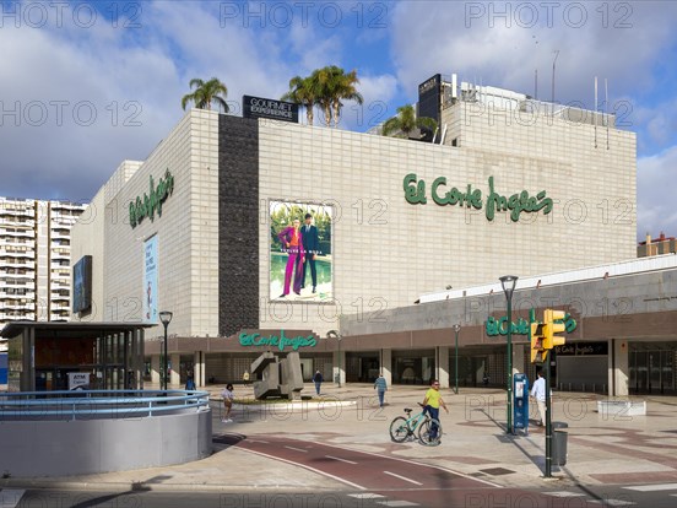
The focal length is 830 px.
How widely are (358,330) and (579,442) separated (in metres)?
52.6

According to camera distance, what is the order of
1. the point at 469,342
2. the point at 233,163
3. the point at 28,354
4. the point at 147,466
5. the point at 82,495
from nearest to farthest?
the point at 82,495
the point at 147,466
the point at 28,354
the point at 469,342
the point at 233,163

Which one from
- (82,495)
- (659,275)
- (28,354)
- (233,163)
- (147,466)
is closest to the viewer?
(82,495)

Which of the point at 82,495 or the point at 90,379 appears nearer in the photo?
the point at 82,495

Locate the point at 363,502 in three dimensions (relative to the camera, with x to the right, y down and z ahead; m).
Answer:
(0.51, 5.01, 16.67)

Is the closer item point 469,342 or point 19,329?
point 19,329

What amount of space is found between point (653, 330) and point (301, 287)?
3793 centimetres

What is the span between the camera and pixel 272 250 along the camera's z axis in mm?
77572

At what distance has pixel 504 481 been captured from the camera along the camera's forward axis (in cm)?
1965

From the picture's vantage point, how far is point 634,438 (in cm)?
2783

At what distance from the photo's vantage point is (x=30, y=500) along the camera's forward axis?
55.1 ft

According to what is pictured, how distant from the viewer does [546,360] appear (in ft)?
66.6

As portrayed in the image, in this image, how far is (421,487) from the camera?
61.2ft

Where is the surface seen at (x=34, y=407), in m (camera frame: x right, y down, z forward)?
(-7.76, 3.93, 21.15)

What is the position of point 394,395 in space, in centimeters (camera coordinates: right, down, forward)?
(386, 980, 5724)

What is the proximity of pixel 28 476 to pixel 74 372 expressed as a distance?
45.7 feet

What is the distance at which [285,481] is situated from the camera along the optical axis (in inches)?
751

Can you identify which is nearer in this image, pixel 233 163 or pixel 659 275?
pixel 659 275

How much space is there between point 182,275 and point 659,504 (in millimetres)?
65018

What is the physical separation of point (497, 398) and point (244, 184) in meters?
35.3

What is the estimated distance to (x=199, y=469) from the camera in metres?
20.5

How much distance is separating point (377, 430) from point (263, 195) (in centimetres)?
4865

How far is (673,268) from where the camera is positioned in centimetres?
5038
